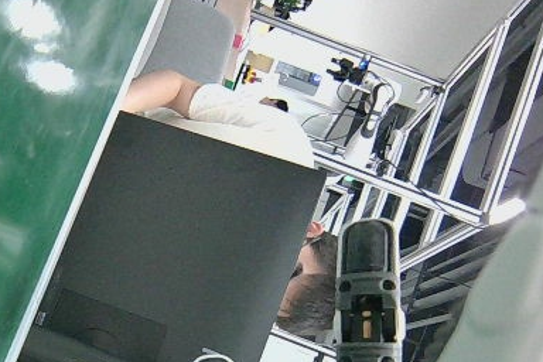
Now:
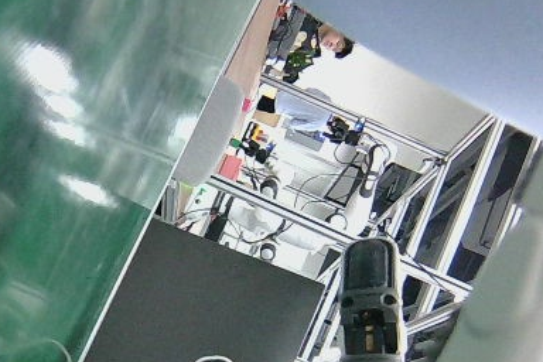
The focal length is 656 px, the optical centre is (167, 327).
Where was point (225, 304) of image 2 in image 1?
[229, 199]
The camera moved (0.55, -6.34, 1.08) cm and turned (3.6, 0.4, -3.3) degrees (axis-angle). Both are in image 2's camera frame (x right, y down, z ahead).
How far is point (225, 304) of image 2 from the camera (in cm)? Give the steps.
In image 1: (229, 199)
Lens distortion: small
Without the rotation = (229, 199) rotated by (-3.6, -0.4, 3.3) degrees = (230, 245)
Disparity in y = 245 - 304 = -59 px
Pixels from centre = 245 - 327 = -82 px
Depth = (focal length * move down - pixels from centre * move ahead) / disparity = (656 * (-6.34) - (-82) * 1.08) / (-59) = (-4159.04 - (-88.56)) / (-59) = -4070.48 / (-59) = 69.0 cm
